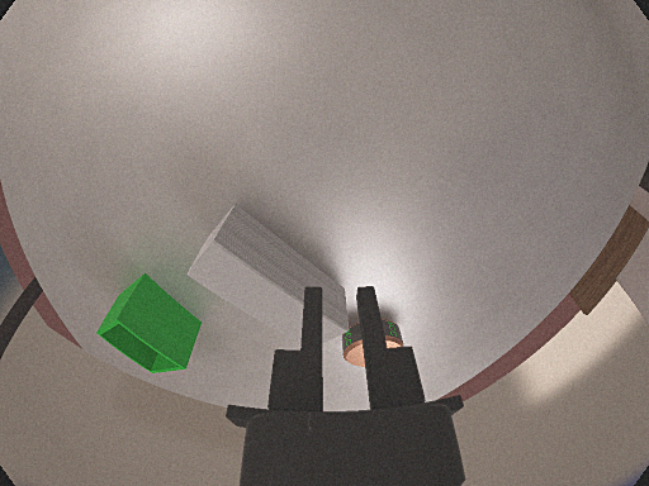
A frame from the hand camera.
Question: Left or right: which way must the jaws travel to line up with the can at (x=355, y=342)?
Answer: For alignment with the can at (x=355, y=342), the direction of travel is right.

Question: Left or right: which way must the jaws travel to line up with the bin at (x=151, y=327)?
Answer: For alignment with the bin at (x=151, y=327), the direction of travel is left.

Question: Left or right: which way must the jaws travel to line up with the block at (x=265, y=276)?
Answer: For alignment with the block at (x=265, y=276), the direction of travel is left.

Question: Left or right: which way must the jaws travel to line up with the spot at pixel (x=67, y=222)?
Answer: For alignment with the spot at pixel (x=67, y=222), the direction of travel is left.

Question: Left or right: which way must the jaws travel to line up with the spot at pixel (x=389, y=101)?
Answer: For alignment with the spot at pixel (x=389, y=101), the direction of travel is right.

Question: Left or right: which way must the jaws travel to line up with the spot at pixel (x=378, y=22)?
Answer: For alignment with the spot at pixel (x=378, y=22), the direction of travel is right.

